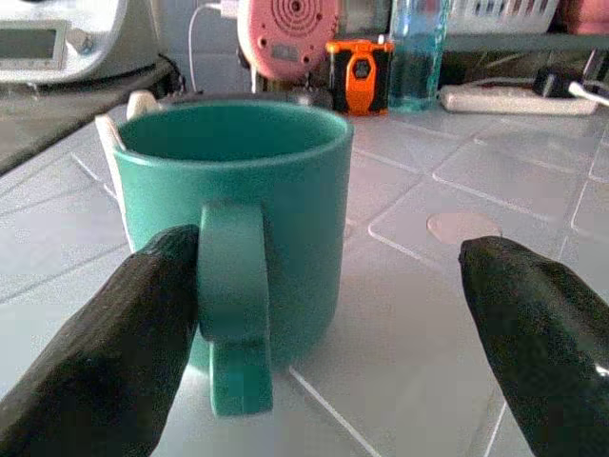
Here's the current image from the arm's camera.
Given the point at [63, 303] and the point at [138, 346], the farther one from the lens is the point at [63, 303].
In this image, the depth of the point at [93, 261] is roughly twenty-three centimetres.
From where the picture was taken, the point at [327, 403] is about fifteen centimetres away.
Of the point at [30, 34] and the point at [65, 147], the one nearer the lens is the point at [65, 147].
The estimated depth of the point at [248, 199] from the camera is ten centimetres.
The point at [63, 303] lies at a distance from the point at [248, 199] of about fifteen centimetres.
